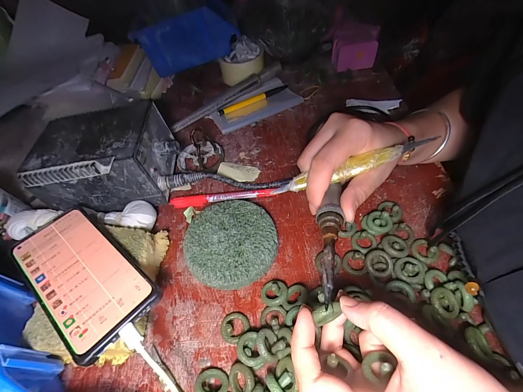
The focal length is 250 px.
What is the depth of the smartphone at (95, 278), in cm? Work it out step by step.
Opposite edges: (44, 225), (119, 338)
Physical span across the view: about 12.5 cm
Span in pixels = sqrt((119 - 44)^2 + (338 - 225)^2) = 136 px
Depth = focal length * physical span / span in pixels = 250 * 12.5 / 136 = 23.0 cm
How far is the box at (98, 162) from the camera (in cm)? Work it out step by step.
Opposite edges: (18, 171), (179, 150)
Physical span across the view: about 20.6 cm
Span in pixels = sqrt((179 - 18)^2 + (171 - 150)^2) = 162 px
Depth = focal length * physical span / span in pixels = 250 * 20.6 / 162 = 31.8 cm
